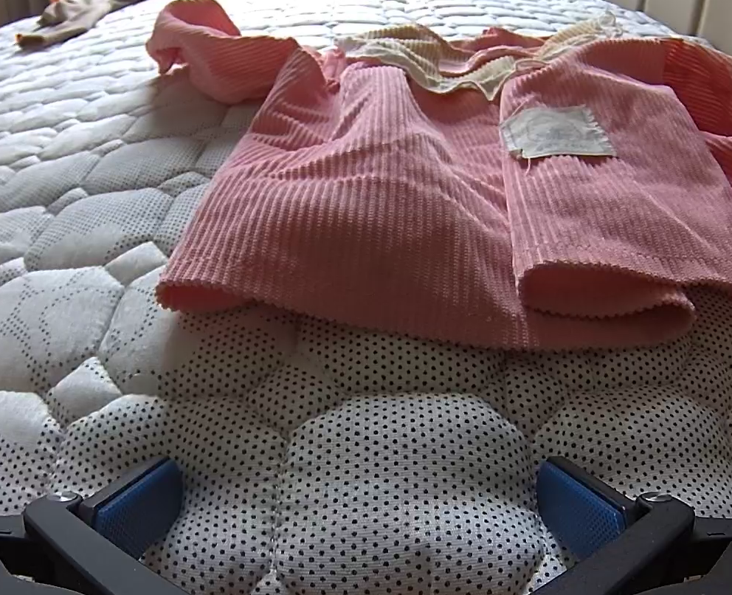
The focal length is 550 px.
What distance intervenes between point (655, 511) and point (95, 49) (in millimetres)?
772

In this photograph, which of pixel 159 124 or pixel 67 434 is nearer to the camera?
pixel 67 434

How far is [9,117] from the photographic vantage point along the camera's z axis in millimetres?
416

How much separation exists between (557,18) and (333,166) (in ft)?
2.096

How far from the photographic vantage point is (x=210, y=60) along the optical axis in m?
0.341

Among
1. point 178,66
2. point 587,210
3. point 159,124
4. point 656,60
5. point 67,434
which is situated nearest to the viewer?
point 67,434

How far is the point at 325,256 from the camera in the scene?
0.575 ft

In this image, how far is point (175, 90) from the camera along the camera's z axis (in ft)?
1.345

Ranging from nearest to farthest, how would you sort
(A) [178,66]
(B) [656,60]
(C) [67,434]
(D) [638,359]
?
(C) [67,434]
(D) [638,359]
(B) [656,60]
(A) [178,66]

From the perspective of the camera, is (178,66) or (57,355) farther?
(178,66)

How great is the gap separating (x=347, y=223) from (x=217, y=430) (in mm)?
77

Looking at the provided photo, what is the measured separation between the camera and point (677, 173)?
0.216 meters

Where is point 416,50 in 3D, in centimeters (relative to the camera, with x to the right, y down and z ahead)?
(3.8, -18.5, 38.4)

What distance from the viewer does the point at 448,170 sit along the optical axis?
21.4 cm

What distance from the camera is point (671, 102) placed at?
0.246 meters

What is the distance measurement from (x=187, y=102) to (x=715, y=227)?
35.1 cm

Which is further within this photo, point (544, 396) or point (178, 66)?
point (178, 66)

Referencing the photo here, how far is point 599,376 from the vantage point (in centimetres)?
16.6

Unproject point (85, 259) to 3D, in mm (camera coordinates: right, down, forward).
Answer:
(-120, -18, 216)

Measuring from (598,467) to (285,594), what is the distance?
9.0 cm

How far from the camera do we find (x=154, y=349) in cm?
17.2

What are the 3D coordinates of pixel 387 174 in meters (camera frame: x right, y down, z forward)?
(0.008, -0.044, 0.194)

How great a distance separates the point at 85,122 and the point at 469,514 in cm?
39.2
